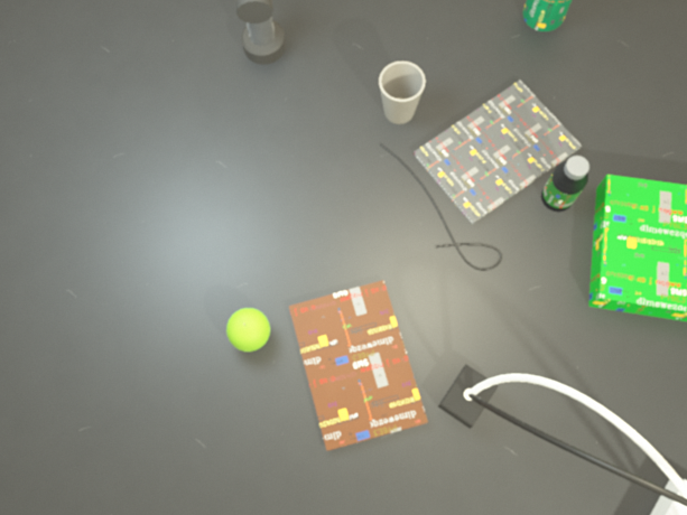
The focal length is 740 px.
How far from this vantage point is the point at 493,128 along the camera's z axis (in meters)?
1.16

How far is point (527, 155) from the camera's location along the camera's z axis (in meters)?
1.14

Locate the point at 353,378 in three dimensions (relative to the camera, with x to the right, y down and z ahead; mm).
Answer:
(14, 171, 1043)

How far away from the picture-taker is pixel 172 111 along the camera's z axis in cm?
119.2

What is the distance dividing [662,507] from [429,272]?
0.43 meters

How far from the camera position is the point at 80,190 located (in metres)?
1.15

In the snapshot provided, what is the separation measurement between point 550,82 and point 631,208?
25.7 centimetres

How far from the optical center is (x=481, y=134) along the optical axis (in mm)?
1153

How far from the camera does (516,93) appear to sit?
1173mm

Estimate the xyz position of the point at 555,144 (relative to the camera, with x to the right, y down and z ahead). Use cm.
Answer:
(32.5, -17.3, 114.4)

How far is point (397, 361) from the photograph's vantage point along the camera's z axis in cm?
105.0

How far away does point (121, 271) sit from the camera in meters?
1.11

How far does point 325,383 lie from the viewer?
1.04m

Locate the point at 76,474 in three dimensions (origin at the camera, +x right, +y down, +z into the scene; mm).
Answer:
(-373, 304, 1022)

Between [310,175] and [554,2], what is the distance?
1.505ft
